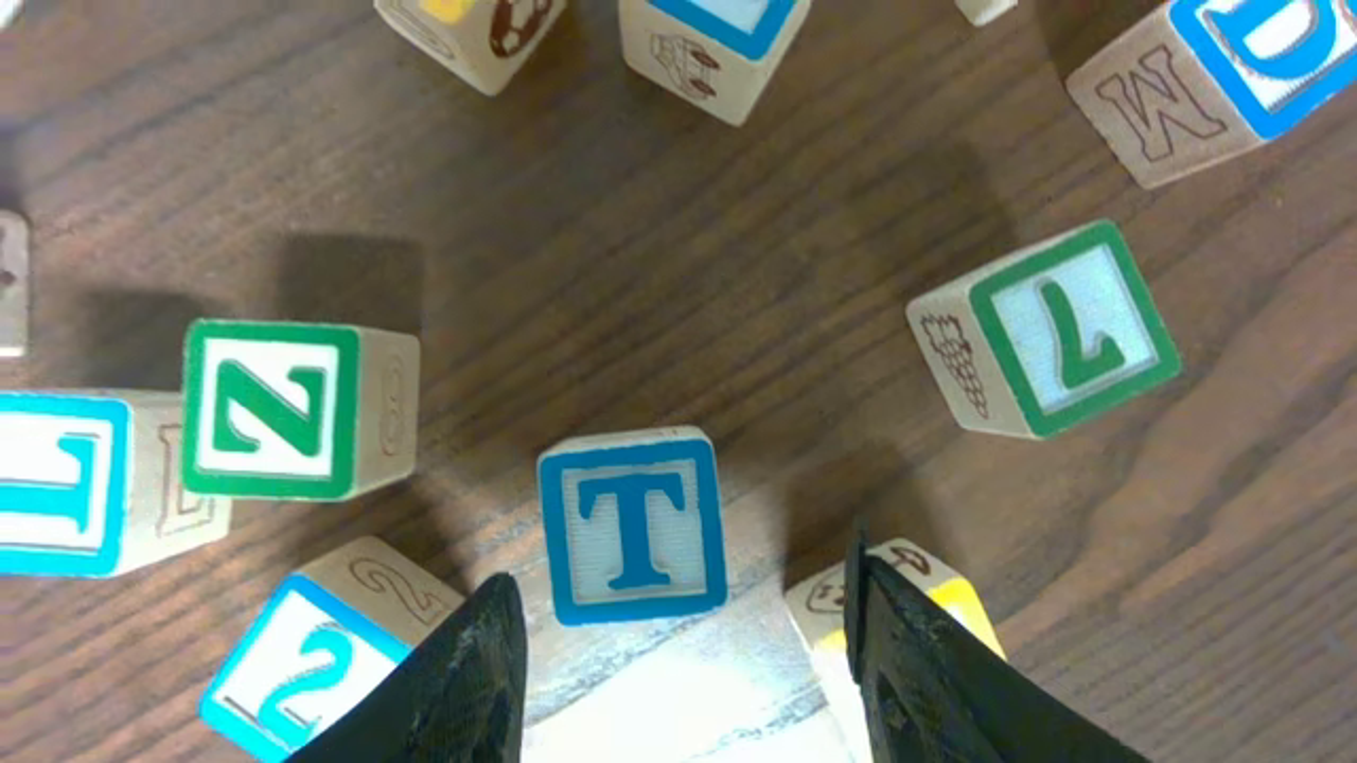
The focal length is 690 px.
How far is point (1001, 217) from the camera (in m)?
0.148
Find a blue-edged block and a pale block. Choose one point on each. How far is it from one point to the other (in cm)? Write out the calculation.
Blue-edged block: at (628, 484), depth ~ 11.6 cm
Pale block: at (1040, 331), depth ~ 11.7 cm
Gap across the image ~ 7.5 cm
Depth gap = 11.7 - 11.6 = 0.1 cm
Distance = sqrt(gap across the image**2 + depth gap**2) = sqrt(7.5**2 + 0.1**2) = 7.5 cm
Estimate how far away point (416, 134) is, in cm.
14.6
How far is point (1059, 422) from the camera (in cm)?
11.7
